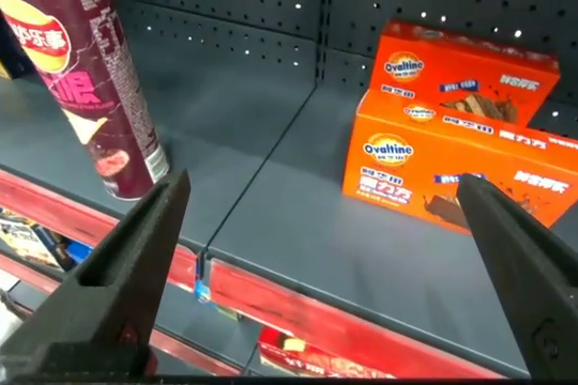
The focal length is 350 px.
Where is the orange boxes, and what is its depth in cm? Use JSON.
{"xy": [464, 160], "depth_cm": 27.3}
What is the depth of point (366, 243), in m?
0.315
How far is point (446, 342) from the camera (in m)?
0.263
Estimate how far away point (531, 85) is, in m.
0.349
